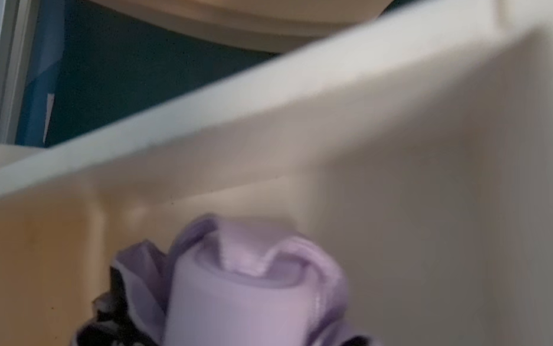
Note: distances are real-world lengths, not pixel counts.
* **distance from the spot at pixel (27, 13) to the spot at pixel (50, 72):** 5.8 centimeters
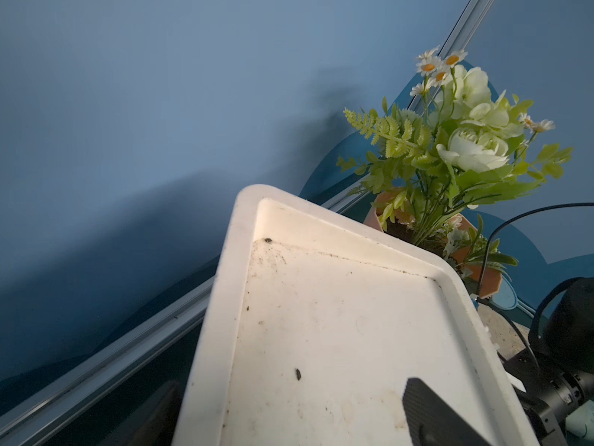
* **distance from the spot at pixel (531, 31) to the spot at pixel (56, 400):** 87.7 centimeters
